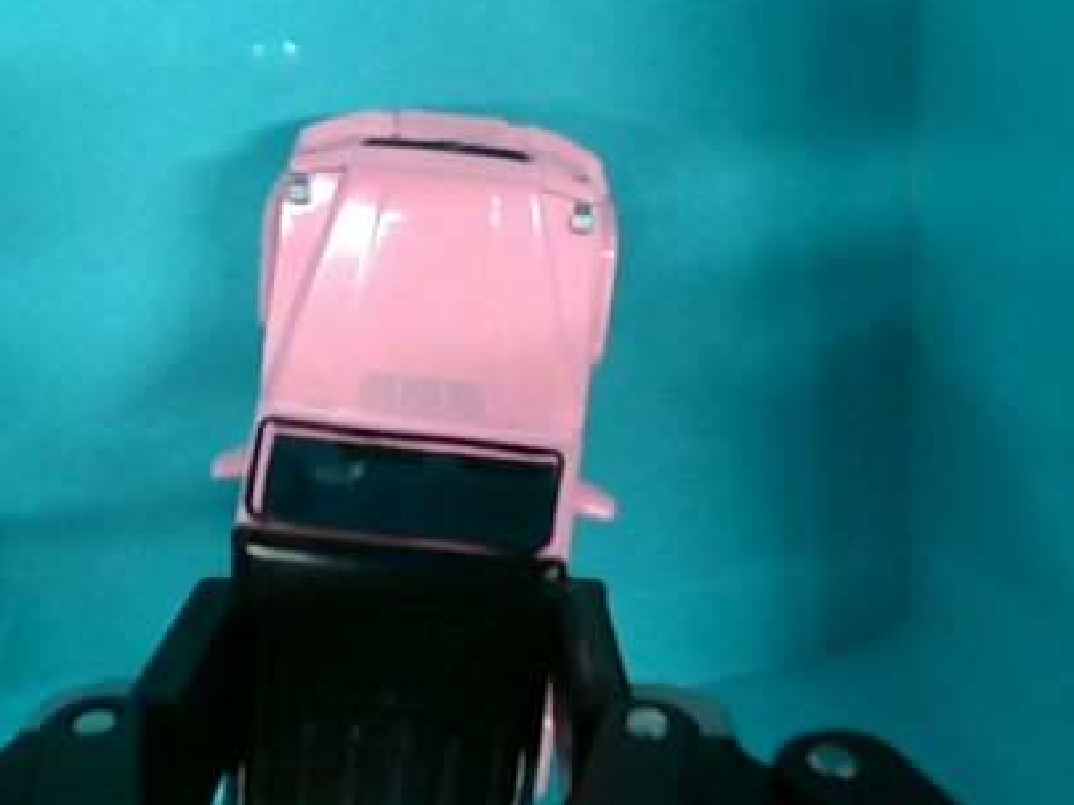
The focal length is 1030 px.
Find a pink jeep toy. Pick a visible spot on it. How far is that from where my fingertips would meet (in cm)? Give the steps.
Where the fingertips would meet: at (404, 636), depth ≈ 16.4 cm
Pink jeep toy: at (439, 245), depth ≈ 15.5 cm
Forward = object depth − fingertip depth = 15.5 − 16.4 = -0.9 cm
Right of the fingertips ≈ 0.6 cm
Down from the fingertips ≈ -6.2 cm
Distance = √(forward² + right² + down²) = √((-0.9)² + 0.6² + (-6.2)²) = 6.3 cm
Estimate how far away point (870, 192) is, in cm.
20.3
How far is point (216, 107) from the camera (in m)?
0.175
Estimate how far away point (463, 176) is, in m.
0.157
